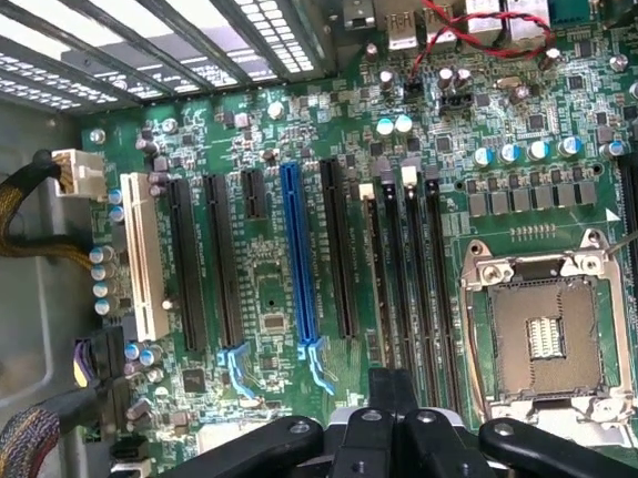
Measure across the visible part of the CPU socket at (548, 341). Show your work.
Real size ≈ 7.8 cm
Edge pixels: (466, 348), (627, 335)
Size in the image = √((627 − 466)² + (348 − 335)²) = 162 px
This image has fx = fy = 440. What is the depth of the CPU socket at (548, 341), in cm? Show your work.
Distance = focal length × real size ÷ size in the image = 440 × 7.8 ÷ 162 = 21.2 cm
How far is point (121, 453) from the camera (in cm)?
23.0
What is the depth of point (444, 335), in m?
0.22
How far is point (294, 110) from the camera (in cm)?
22.7
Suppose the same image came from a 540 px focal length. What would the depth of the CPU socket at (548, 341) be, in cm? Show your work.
Distance = focal length × real size ÷ size in the image = 540 × 7.8 ÷ 162 = 26.0 cm
